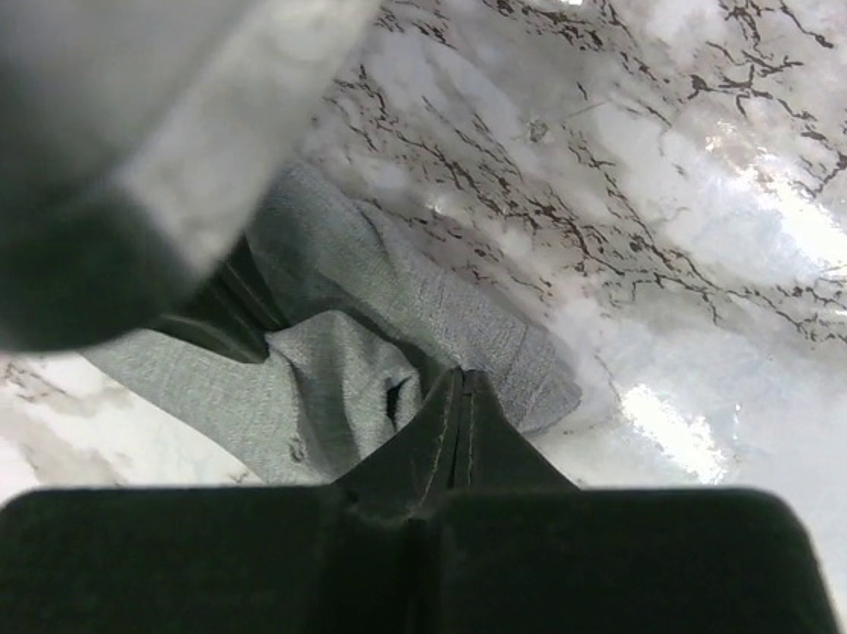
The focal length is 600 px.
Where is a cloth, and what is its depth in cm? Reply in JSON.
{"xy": [380, 317], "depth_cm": 17.1}
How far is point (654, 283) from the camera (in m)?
0.168
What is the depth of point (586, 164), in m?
0.163
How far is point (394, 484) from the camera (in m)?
0.080
